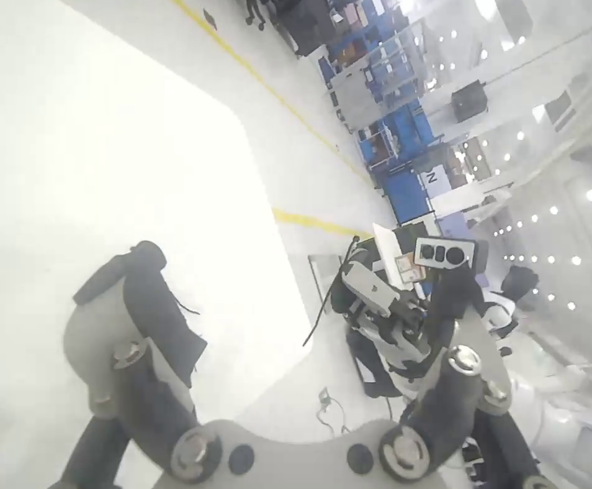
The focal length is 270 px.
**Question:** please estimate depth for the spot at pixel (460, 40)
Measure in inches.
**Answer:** 211.3 in

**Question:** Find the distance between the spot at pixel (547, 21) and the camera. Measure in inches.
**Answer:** 177.8 in

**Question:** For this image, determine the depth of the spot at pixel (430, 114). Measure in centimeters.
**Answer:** 561.2 cm

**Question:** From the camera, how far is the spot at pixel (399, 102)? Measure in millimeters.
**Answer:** 5249 mm

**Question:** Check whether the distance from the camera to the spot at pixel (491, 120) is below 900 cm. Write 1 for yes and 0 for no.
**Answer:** 1

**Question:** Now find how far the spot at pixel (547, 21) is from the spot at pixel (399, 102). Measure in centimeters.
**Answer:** 242.7 cm

